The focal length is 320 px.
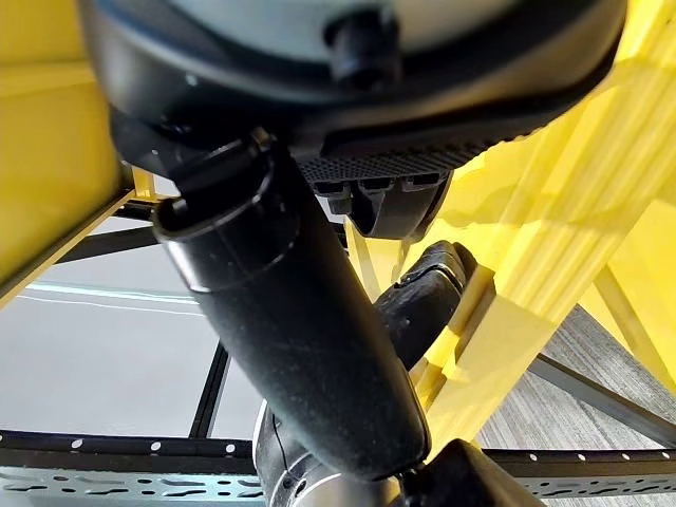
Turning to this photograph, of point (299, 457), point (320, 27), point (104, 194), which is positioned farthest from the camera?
point (104, 194)

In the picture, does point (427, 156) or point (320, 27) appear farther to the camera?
point (427, 156)

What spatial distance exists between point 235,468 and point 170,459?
52 millimetres

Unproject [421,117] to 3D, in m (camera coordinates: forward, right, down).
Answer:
(0.053, 0.014, -0.025)

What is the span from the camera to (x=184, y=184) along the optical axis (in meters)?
0.054

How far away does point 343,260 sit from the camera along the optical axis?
0.062m

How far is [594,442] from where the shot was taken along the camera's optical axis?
2.014 feet

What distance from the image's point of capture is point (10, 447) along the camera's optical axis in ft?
0.797

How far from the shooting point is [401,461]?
0.076m

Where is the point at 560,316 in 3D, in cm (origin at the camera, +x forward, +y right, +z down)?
(13.5, 9.5, 2.2)

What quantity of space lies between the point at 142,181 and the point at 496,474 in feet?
1.971

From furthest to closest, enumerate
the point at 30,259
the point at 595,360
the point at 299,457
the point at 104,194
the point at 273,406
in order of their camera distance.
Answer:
the point at 595,360 → the point at 104,194 → the point at 30,259 → the point at 299,457 → the point at 273,406

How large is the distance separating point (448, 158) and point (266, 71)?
0.042m

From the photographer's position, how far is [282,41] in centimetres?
4.2

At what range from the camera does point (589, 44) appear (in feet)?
0.161

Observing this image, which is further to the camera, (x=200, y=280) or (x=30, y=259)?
(x=30, y=259)

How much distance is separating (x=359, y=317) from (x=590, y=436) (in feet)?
2.688

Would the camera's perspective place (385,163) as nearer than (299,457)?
Yes

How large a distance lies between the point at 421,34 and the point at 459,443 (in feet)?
0.282

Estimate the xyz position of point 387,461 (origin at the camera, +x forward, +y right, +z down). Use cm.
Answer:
(7.4, 1.2, 4.6)

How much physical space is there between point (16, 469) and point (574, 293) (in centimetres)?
38.9

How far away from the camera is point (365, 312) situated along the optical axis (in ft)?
0.209

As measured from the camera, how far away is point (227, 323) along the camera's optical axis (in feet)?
0.187
